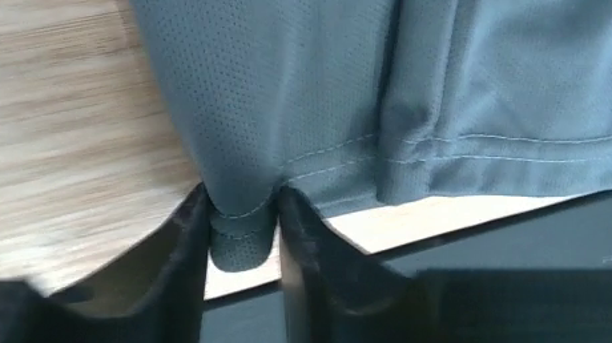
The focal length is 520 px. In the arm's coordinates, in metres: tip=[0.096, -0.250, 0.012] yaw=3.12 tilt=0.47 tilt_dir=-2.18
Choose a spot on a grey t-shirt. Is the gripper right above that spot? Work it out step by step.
Grey t-shirt: pixel (397, 7)
Spot straight below the gripper: (246, 199)
Gap right in the picture ≈ 0.044 m
Gap up in the picture ≈ 0.051 m
Picture right, in the arm's axes = (cos(yaw), sin(yaw)) = (cos(3.12), sin(3.12)) = (-1.000, 0.022)
Picture up, in the arm's axes = (-sin(yaw), cos(yaw)) = (-0.022, -1.000)
Move = gap right · picture right + gap up · picture up = 0.044 · (-1.000, 0.022) + 0.051 · (-0.022, -1.000) = (-0.045, -0.050) m
Target = tip + move = (0.096, -0.250) + (-0.045, -0.050) = (0.051, -0.300) m
Length of the move = √((-0.045)² + (-0.050)²) = 0.067 m
Lined up (within 0.02 m)? 0.067 ≥ 0.02, so no
